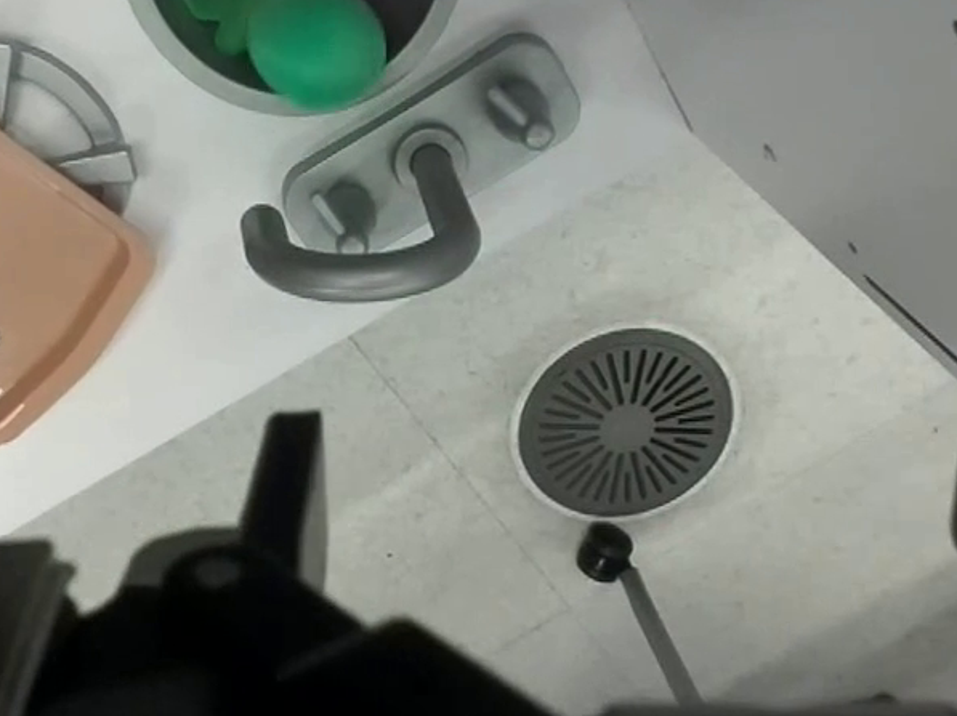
Question: Express the location of the round floor drain relative to the camera as a 3D vector in m, with the axes being x right, y down, z forward.
Answer: [0.193, 0.087, 1.189]

